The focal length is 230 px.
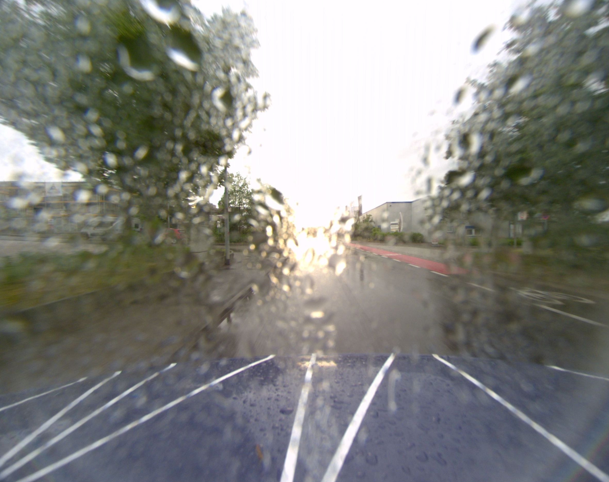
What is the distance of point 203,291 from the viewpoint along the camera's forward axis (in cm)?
650

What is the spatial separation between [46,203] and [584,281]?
184 ft

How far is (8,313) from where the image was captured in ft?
11.4

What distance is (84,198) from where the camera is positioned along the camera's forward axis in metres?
36.8

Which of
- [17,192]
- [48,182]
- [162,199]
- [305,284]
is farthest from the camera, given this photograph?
[17,192]

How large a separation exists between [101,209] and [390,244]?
41.1m

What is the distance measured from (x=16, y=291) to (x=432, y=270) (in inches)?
427

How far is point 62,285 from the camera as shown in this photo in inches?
185

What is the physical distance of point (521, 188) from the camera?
26.8 feet

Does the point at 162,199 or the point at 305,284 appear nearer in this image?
the point at 305,284

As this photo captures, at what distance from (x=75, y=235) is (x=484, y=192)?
40062 mm

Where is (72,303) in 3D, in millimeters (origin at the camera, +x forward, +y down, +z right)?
(4150, 1034, -3872)

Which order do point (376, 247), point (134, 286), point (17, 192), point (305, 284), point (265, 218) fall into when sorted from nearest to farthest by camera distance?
point (134, 286) < point (305, 284) < point (376, 247) < point (265, 218) < point (17, 192)

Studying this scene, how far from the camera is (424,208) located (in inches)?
1184

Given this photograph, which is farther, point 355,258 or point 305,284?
point 355,258

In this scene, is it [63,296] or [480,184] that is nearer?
[63,296]

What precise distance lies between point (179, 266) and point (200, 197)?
28.5 feet

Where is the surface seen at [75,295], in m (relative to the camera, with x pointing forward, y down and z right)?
(4.44, 0.98, -4.08)

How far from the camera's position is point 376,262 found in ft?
38.1

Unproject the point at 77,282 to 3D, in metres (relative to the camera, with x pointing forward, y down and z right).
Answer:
(5.07, 0.85, -4.64)

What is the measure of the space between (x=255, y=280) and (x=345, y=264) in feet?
15.6

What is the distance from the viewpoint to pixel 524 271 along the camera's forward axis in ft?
24.2

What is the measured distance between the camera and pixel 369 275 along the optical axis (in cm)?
840
